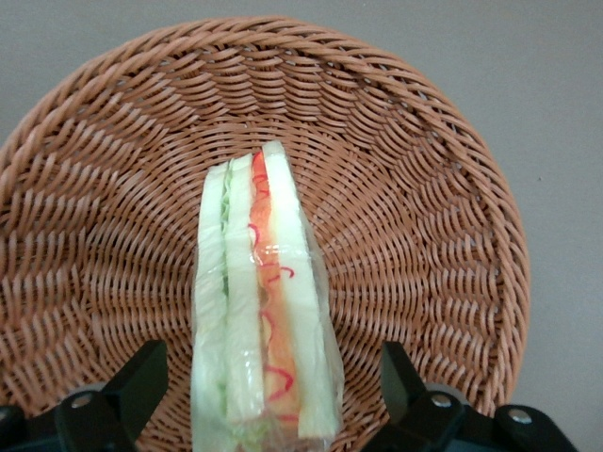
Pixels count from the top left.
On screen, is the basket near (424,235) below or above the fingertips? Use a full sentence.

In the picture, the basket near (424,235) is above the fingertips.

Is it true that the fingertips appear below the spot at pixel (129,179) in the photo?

Yes.

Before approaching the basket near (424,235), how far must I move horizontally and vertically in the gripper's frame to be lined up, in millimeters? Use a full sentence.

To line the gripper up with the basket near (424,235) in its own frame, it should move 88 millimeters to the right and 38 millimeters up.

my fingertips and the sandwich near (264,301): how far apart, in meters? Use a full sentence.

The sandwich near (264,301) sits 0.035 meters from the gripper's fingertips.

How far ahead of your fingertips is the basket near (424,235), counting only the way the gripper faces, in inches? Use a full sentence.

The fingertips would draw even with the basket near (424,235) after a forward move of 2.8 inches.

